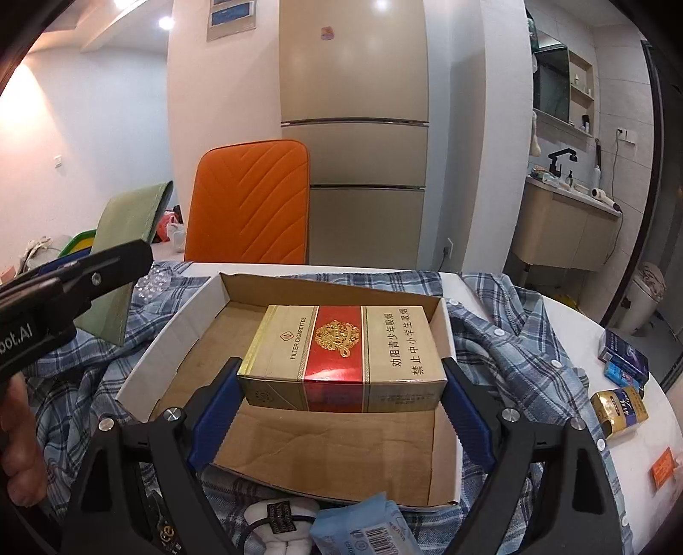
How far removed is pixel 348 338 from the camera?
4.67 inches

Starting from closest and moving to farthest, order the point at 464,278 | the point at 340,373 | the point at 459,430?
the point at 459,430 → the point at 340,373 → the point at 464,278

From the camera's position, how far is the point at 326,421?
17.7cm

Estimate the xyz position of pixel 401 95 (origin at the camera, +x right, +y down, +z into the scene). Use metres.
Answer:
(0.203, -0.647, 0.690)

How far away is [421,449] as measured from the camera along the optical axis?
0.155 metres

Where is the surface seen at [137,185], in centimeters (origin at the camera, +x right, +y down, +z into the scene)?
(-228.1, -114.6, 210.0)

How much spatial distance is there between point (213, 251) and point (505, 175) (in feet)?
3.616

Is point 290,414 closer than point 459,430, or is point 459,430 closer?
point 459,430

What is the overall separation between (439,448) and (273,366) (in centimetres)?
12.7

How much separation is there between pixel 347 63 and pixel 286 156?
523mm

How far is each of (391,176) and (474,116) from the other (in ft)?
1.657

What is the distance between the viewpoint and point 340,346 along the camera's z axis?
0.375 ft

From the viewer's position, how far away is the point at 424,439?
0.162m

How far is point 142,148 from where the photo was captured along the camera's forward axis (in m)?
1.993

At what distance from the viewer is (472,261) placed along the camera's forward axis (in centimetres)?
109.9

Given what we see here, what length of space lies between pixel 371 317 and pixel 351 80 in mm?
889

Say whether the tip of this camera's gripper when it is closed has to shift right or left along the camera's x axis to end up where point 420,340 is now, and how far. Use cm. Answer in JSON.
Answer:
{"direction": "right", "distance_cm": 3.5}

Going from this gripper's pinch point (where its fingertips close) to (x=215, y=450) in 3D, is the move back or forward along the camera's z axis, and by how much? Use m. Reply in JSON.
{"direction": "back", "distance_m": 0.059}

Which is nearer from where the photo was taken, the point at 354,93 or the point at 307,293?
the point at 307,293

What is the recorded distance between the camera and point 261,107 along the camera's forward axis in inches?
44.45

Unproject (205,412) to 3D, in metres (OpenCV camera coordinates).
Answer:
(-0.045, 0.041, 0.071)

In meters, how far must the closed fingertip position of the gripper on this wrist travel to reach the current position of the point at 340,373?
0.029

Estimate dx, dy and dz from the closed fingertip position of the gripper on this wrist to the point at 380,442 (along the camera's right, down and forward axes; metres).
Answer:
(0.027, 0.073, 0.033)

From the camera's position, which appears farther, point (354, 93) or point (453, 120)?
point (453, 120)

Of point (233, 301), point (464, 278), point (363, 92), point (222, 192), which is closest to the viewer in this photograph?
point (233, 301)

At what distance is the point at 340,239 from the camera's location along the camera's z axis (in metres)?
1.008

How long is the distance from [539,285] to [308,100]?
75.96 inches
